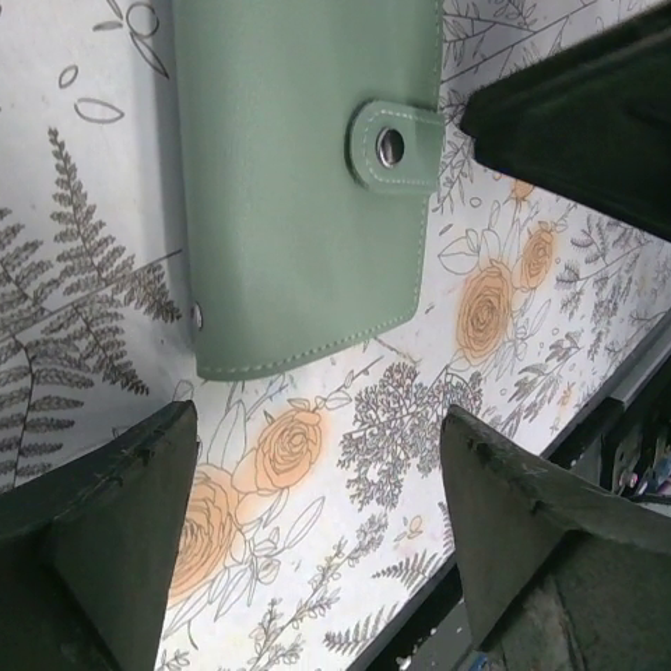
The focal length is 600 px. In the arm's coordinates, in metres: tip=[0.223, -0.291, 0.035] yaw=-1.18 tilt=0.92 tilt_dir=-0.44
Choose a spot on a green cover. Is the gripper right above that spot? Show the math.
Green cover: at (305, 73)
Spot straight below the gripper: (251, 390)
Offset right in the image ≈ 0.001 m
Offset up in the image ≈ 0.079 m
Image right, in the arm's axes = (cos(yaw), sin(yaw)) = (cos(-1.18), sin(-1.18)) = (0.381, -0.925)
Image up, in the arm's axes = (-sin(yaw), cos(yaw)) = (0.925, 0.381)
Move = offset right · image right + offset up · image up = 0.001 · (0.381, -0.925) + 0.079 · (0.925, 0.381) = (0.073, 0.029) m
New position = tip + move = (0.223, -0.291) + (0.073, 0.029) = (0.296, -0.262) m
Distance to move = √(0.073² + 0.029²) = 0.079 m
Lined up (within 0.02 m)? 0.079 ≥ 0.02, so no
